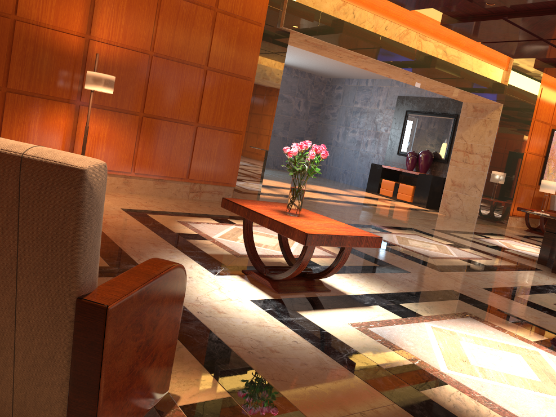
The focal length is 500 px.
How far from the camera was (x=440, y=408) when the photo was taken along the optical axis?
7.87 ft

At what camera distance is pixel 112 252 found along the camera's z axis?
3.90 m

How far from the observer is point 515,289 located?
5.29 meters

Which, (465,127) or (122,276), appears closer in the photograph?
(122,276)

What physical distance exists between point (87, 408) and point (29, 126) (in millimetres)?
5155

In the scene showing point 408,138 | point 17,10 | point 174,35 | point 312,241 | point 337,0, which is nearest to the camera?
point 312,241

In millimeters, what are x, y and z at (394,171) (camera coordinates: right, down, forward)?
(3341, -1065, 14327)

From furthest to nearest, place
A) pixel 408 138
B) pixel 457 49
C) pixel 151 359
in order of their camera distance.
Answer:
pixel 408 138 → pixel 457 49 → pixel 151 359

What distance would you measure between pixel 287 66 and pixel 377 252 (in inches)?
467

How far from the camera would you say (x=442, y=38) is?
9524 mm

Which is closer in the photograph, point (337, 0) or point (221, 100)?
point (221, 100)

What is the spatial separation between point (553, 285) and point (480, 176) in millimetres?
5890

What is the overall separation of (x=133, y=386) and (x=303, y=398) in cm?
87

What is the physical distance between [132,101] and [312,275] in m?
3.78

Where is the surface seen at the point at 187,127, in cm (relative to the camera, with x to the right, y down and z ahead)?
(-126, -114, 692)

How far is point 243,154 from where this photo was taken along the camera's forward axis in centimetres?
759

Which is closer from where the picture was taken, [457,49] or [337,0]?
[337,0]

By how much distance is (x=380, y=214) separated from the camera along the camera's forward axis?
9.74 metres

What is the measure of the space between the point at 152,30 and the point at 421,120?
31.4 feet

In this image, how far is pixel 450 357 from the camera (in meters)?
3.06

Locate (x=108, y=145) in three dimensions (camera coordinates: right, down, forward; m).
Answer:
(-2.17, -0.81, 6.37)

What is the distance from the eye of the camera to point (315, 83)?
17.3 meters

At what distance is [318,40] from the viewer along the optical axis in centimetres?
784
